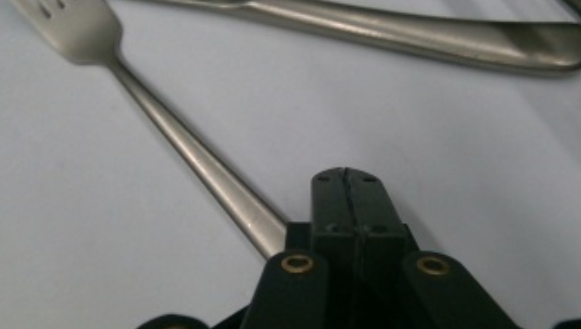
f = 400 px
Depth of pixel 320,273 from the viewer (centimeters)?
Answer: ~6.4 centimeters
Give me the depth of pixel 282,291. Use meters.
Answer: ~0.060 meters
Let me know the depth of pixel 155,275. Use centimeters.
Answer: ~11.2 centimeters
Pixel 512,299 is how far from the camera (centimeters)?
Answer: ~9.9 centimeters
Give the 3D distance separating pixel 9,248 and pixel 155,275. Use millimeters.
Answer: ~47 millimeters
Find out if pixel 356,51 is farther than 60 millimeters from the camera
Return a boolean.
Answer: True
